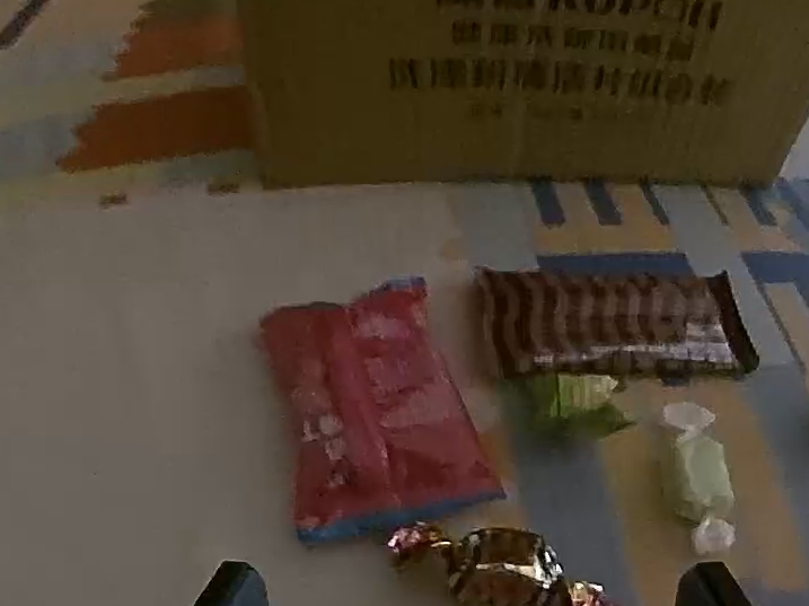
(1) Asked which side of the pale sweet seen at (694, 476) the foil-wrapped candy seen at (502, 571) is on, which answer would be a lie, left or right?
Solution: right
(2) To get the foil-wrapped candy seen at (502, 571) sliding toward the pale sweet seen at (694, 476), which side of it do I hit, right or left, camera view?
Solution: left
(3) If this photo were printed on thin paper and viewed from the front, which side would the dark striped bar be on, right or left?
Solution: right
(4) From the camera's view, to catch the green wrapped sweet seen at (571, 402) before it topples sideways into the red packet seen at (374, 420), put the support on its right or left side?
Solution: left
(5) Reading the picture like a line of English text, which of the dark striped bar or the red packet seen at (374, 420) would you reach first?
Solution: the red packet
(6) Facing the lens head-on, would the green wrapped sweet seen at (571, 402) be off to your left or right?
Solution: left
